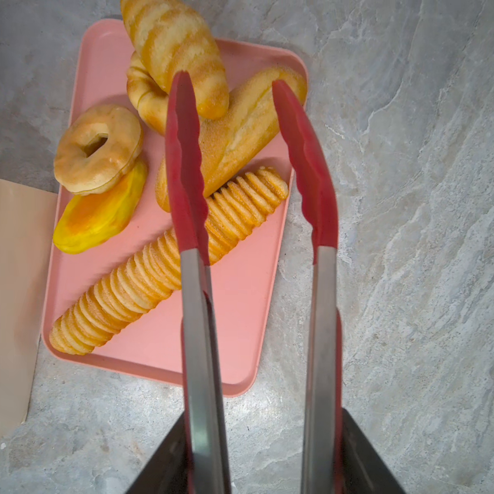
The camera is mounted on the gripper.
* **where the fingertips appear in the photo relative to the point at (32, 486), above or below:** Above
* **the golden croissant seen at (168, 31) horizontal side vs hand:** Left
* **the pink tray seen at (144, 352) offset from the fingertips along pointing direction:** 20cm
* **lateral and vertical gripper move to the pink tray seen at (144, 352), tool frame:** 15cm to the left and 16cm down
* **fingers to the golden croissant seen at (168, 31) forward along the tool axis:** 22cm
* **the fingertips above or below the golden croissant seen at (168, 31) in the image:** Below
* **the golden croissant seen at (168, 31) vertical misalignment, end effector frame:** 15cm up
